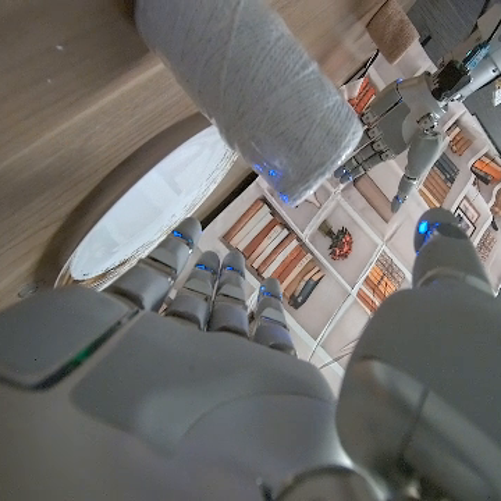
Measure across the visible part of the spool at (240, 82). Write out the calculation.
True size ≈ 4.7 cm
Edge pixels: (203, 113), (295, 38)
Size in pixels = √((295 - 203)² + (113 - 38)²) = 119 px
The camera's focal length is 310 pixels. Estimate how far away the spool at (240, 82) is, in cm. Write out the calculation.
Depth = focal length · true size / size in pixels = 310 · 4.7 / 119 = 12.2 cm
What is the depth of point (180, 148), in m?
0.23
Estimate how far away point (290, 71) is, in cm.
11.9
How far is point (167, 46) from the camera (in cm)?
12.3
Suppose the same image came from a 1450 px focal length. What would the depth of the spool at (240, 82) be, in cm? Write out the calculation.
Depth = focal length · true size / size in pixels = 1450 · 4.7 / 119 = 57.3 cm
